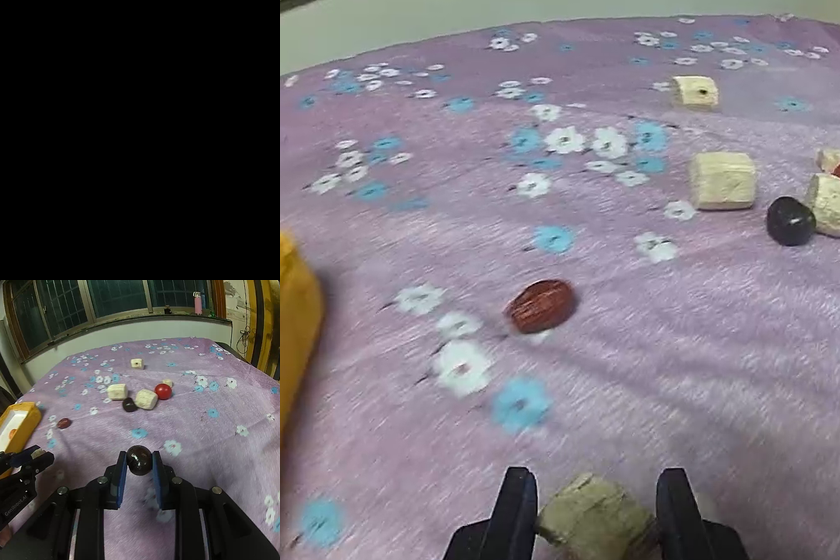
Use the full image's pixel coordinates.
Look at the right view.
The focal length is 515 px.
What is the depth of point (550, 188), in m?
0.272
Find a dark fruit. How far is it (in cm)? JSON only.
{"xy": [791, 220], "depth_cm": 22.6}
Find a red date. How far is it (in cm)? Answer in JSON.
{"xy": [541, 305], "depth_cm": 19.8}
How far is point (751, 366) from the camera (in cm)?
18.8
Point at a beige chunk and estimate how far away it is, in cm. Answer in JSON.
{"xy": [598, 528], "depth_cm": 10.7}
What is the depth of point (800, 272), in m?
0.218
